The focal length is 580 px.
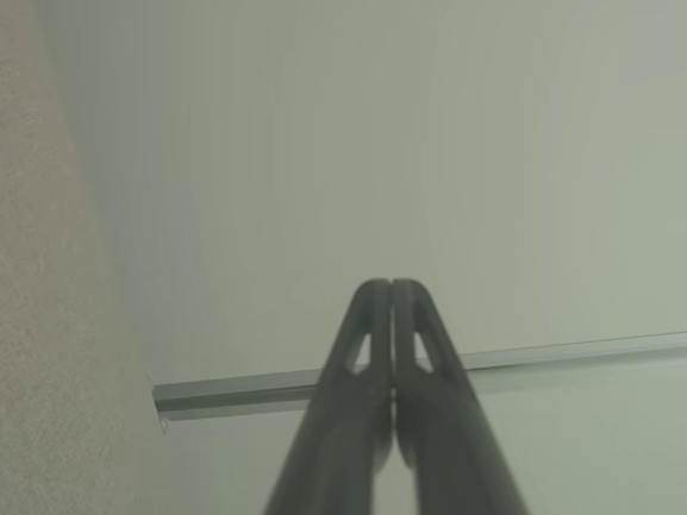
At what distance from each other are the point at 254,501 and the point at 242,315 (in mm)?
323

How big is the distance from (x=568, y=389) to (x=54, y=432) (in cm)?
70.2

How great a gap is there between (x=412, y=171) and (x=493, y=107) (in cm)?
11.7

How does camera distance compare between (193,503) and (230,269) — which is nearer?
(230,269)

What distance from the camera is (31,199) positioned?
1.068 ft

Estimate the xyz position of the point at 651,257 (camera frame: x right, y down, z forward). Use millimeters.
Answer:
(396, 0, 708)

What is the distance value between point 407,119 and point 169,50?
0.262 metres

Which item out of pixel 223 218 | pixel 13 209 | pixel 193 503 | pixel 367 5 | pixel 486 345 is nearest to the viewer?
pixel 13 209

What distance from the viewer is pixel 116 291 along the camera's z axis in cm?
42.5

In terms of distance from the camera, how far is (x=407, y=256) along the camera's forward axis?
72.5 cm

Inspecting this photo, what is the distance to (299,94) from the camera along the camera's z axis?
0.641 metres

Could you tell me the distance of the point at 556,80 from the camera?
62.2cm

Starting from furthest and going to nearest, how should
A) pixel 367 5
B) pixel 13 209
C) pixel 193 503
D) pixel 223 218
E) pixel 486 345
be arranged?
pixel 193 503 > pixel 486 345 > pixel 223 218 > pixel 367 5 > pixel 13 209

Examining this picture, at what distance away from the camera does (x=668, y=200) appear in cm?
67.1

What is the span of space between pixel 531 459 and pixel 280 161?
23.30 inches

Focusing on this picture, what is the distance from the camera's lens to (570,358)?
0.789 meters

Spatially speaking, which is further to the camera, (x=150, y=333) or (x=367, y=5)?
(x=150, y=333)

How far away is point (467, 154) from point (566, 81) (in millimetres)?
135

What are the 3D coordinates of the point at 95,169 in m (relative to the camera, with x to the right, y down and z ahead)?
(-0.273, -0.099, 0.672)

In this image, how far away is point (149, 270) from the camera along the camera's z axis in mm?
730

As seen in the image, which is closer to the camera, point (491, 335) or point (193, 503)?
point (491, 335)

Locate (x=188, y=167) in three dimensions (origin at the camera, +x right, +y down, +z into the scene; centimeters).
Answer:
(-17.2, -10.3, 67.5)

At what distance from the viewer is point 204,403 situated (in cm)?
82.9
